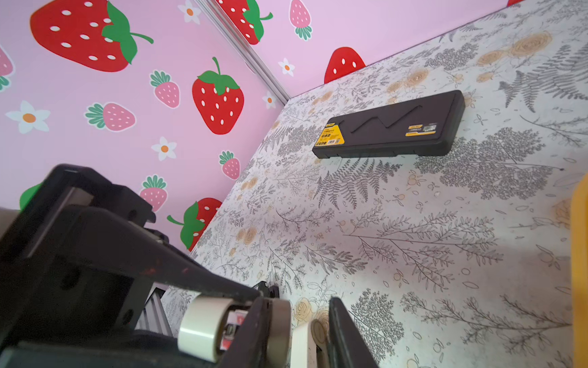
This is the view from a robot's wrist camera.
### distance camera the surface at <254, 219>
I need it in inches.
Estimated at 20.2 in.

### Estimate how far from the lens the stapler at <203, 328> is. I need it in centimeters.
8.7 cm or so.

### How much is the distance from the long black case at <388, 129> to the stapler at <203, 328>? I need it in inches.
approx 13.5 in

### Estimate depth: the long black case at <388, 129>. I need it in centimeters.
I'd estimate 34.8 cm.

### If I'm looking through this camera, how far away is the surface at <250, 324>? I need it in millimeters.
Its depth is about 77 mm.

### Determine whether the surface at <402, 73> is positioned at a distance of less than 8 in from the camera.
Nope.

